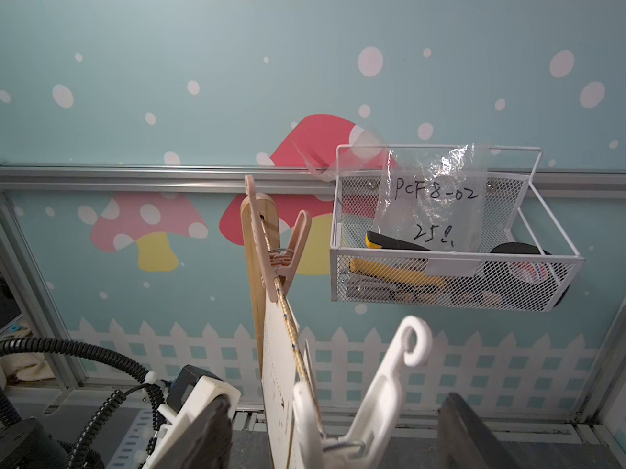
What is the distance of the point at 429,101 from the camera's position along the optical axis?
0.410m

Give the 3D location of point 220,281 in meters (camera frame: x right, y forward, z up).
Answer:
(-0.155, 0.550, -0.074)

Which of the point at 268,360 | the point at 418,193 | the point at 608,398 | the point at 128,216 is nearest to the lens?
the point at 268,360

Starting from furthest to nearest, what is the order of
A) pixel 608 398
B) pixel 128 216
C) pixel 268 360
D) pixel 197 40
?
pixel 608 398, pixel 128 216, pixel 197 40, pixel 268 360

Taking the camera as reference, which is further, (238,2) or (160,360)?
(160,360)

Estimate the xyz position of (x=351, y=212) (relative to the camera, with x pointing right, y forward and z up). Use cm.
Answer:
(5.5, 44.7, 2.8)

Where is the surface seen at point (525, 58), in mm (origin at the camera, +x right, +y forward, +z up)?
(259, 382, 199)

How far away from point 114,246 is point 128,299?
0.100m

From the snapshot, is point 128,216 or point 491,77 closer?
point 491,77

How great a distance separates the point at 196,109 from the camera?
0.440 m

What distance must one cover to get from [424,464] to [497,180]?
1.419ft

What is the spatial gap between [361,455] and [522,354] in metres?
0.608

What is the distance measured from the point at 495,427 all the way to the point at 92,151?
79.3 centimetres

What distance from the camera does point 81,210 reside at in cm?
51.7

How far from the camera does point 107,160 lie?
481 mm

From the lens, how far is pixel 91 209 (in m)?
0.515

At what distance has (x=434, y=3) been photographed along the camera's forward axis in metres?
0.370

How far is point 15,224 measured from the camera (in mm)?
535

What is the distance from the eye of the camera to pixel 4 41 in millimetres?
427

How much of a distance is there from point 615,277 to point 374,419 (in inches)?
23.70

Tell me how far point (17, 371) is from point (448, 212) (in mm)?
857

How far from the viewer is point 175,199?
0.495m

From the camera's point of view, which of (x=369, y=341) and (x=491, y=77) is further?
(x=369, y=341)
